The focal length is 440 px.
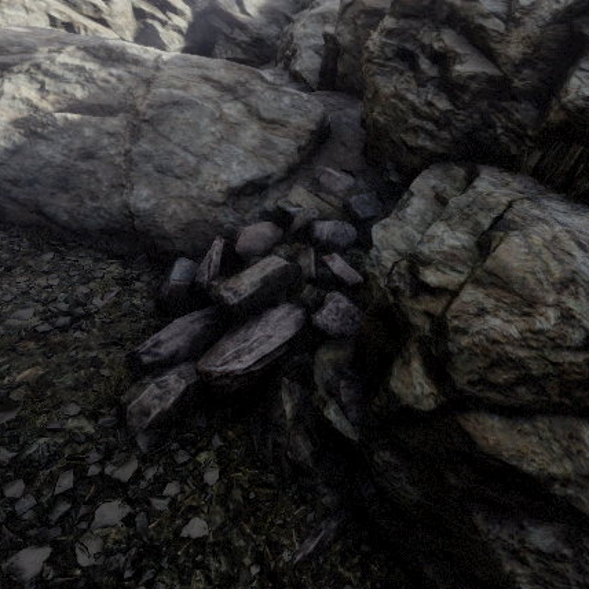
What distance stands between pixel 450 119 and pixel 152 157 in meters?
4.82

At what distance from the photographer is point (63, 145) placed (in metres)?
7.27

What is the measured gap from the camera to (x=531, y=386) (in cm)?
330

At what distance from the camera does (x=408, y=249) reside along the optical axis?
14.5 feet

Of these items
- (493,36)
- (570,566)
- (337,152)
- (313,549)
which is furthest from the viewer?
(337,152)

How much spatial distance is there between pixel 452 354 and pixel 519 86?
151 inches

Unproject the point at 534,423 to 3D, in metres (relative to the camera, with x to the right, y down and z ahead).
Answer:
(1.86, 0.97, 3.33)

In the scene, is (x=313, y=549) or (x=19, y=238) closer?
(x=313, y=549)

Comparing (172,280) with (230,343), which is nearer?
(230,343)

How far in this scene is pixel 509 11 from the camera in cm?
505

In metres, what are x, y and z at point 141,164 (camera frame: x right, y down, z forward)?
(-2.48, -2.19, 7.37)

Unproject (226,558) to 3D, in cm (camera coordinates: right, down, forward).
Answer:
(-53, 216, 408)

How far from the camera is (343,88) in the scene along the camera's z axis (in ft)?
30.7

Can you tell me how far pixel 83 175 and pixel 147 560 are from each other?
5.64 meters

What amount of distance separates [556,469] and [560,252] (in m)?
1.70

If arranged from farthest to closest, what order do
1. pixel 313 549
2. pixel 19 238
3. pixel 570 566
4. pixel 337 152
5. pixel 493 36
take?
1. pixel 337 152
2. pixel 19 238
3. pixel 493 36
4. pixel 313 549
5. pixel 570 566

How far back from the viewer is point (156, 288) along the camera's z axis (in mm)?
6841

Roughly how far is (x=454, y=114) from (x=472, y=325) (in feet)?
11.4

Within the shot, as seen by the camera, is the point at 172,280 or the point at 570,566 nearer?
the point at 570,566

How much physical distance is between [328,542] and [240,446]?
1.26 m

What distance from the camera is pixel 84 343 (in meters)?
5.76

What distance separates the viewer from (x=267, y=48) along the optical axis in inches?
602

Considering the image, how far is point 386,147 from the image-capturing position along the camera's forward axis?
6.70 meters
